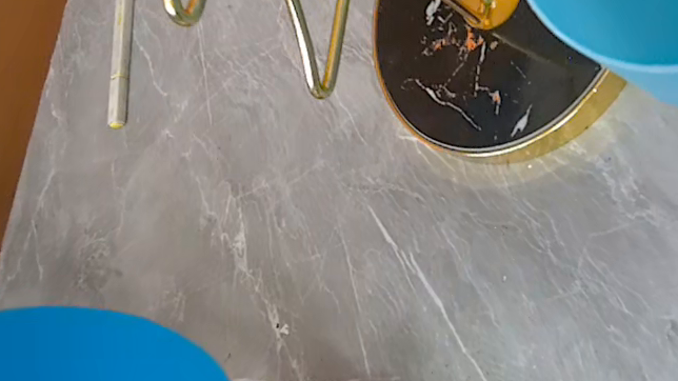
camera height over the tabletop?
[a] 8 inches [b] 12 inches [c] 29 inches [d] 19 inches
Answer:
b
